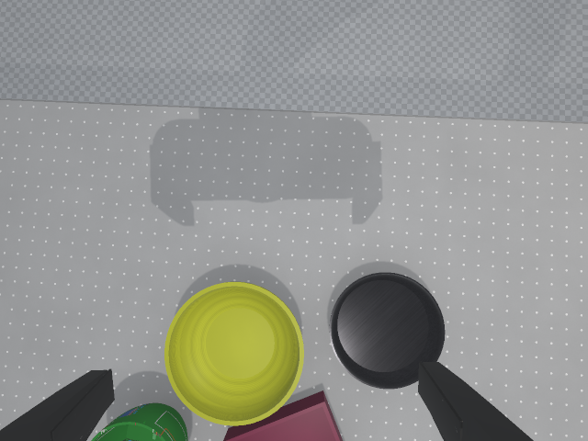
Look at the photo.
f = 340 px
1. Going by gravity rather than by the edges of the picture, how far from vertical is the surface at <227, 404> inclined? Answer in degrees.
41
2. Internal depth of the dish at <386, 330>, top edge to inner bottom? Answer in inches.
0.5
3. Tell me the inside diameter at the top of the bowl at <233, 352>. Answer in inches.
3.5
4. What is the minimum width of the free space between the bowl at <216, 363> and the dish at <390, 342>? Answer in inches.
0.8
